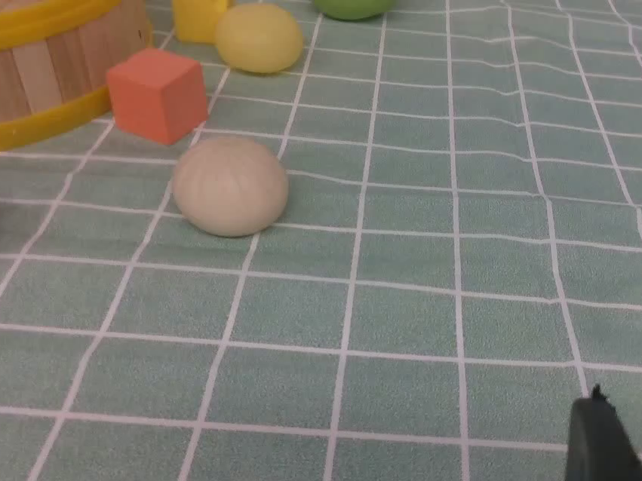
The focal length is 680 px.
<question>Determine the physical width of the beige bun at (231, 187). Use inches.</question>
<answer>Somewhere near 2 inches.</answer>
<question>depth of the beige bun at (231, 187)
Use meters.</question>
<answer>Approximately 0.30 meters.</answer>
